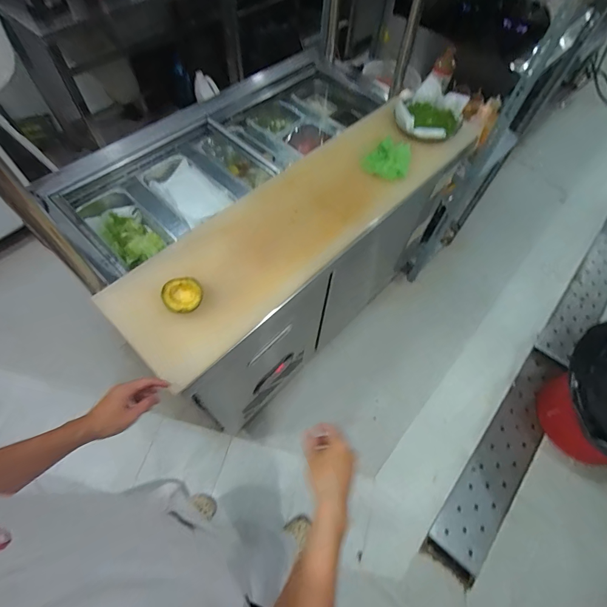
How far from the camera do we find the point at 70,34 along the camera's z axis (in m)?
1.385

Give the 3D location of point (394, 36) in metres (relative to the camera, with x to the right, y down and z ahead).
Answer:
(0.420, -1.228, 1.579)

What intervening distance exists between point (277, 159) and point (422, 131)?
0.448 m

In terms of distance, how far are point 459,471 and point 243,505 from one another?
0.858 metres

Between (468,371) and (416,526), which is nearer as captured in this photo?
(416,526)

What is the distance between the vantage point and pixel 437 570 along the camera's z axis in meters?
1.231

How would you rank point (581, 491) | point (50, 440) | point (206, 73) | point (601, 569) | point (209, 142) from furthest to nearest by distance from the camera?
point (206, 73), point (581, 491), point (601, 569), point (209, 142), point (50, 440)

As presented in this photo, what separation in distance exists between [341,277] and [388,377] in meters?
0.583

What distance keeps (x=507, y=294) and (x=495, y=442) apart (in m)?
0.791

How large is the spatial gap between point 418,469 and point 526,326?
0.920m

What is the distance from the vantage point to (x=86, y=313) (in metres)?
1.631

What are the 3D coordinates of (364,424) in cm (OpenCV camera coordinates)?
(26.1, 51.9, 147.3)

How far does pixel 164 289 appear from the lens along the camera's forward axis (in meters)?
0.719

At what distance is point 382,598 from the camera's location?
1119 millimetres

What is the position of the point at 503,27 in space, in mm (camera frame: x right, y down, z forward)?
(911, -1256, 1566)

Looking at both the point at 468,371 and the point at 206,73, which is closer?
the point at 468,371

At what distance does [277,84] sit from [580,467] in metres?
1.914

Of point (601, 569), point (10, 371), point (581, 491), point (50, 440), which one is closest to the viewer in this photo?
point (50, 440)

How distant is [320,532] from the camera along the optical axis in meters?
0.442

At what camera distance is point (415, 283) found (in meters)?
1.836

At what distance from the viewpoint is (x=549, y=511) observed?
135.3cm

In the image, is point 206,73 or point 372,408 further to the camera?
point 206,73

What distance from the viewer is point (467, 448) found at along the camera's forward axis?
1.417 meters
